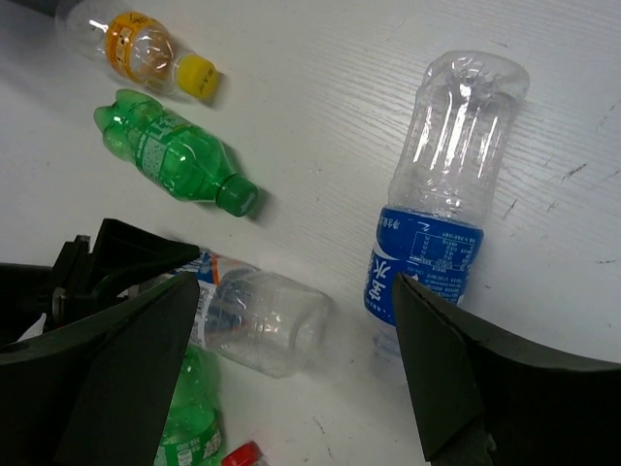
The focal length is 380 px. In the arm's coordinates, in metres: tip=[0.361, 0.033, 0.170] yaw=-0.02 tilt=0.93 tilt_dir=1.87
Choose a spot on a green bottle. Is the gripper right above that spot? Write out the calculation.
Green bottle: pixel (173, 152)
Spot straight below the gripper: (365, 260)
Error right in the picture: about -0.151 m
Error up in the picture: about 0.080 m
Picture right, in the arm's axes = (cos(yaw), sin(yaw)) = (cos(-0.02), sin(-0.02)) = (1.000, -0.020)
Picture up, in the arm's axes = (-sin(yaw), cos(yaw)) = (0.020, 1.000)
Move = error right * picture right + error up * picture up = -0.151 * (1.000, -0.020) + 0.080 * (0.020, 1.000) = (-0.149, 0.083) m
Target = tip + move = (0.361, 0.033) + (-0.149, 0.083) = (0.212, 0.116) m
Length of the move = sqrt((-0.149)^2 + 0.083^2) = 0.171 m
Lined up (within 0.02 m)? 0.171 >= 0.02, so no
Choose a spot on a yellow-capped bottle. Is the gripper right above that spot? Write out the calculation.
Yellow-capped bottle: pixel (119, 38)
Spot straight below the gripper: (365, 260)
Error right in the picture: about -0.208 m
Error up in the picture: about 0.180 m
Picture right, in the arm's axes = (cos(yaw), sin(yaw)) = (cos(-0.02), sin(-0.02)) = (1.000, -0.020)
Picture up, in the arm's axes = (-sin(yaw), cos(yaw)) = (0.020, 1.000)
Move = error right * picture right + error up * picture up = -0.208 * (1.000, -0.020) + 0.180 * (0.020, 1.000) = (-0.204, 0.184) m
Target = tip + move = (0.361, 0.033) + (-0.204, 0.184) = (0.157, 0.217) m
Length of the move = sqrt((-0.204)^2 + 0.184^2) = 0.275 m
Lined up (within 0.02 m)? 0.275 >= 0.02, so no
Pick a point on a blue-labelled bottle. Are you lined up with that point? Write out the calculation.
Blue-labelled bottle: pixel (471, 92)
Spot straight below the gripper: (365, 260)
Error right in the picture: about 0.064 m
Error up in the picture: about 0.107 m
Picture right, in the arm's axes = (cos(yaw), sin(yaw)) = (cos(-0.02), sin(-0.02)) = (1.000, -0.020)
Picture up, in the arm's axes = (-sin(yaw), cos(yaw)) = (0.020, 1.000)
Move = error right * picture right + error up * picture up = 0.064 * (1.000, -0.020) + 0.107 * (0.020, 1.000) = (0.066, 0.106) m
Target = tip + move = (0.361, 0.033) + (0.066, 0.106) = (0.427, 0.139) m
Length of the move = sqrt(0.066^2 + 0.106^2) = 0.125 m
Lined up (within 0.02 m)? 0.125 >= 0.02, so no
